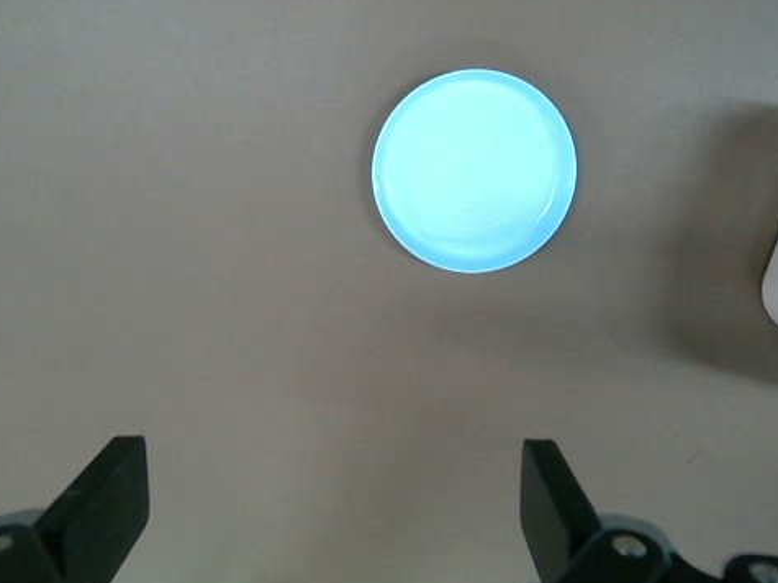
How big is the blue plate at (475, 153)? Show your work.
True span ≈ 18.6 cm
Opposite edges: (474, 69), (474, 272)
Apparent span = 272 - 69 = 203 px
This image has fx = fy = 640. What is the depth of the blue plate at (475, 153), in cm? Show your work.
Distance from the camera = focal length * true span / apparent span = 640 * 18.6 / 203 = 58.6 cm
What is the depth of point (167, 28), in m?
0.58
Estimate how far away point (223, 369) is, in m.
0.64
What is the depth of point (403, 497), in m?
0.66
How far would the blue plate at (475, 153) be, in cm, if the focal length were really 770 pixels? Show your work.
Distance from the camera = focal length * true span / apparent span = 770 * 18.6 / 203 = 70.6 cm
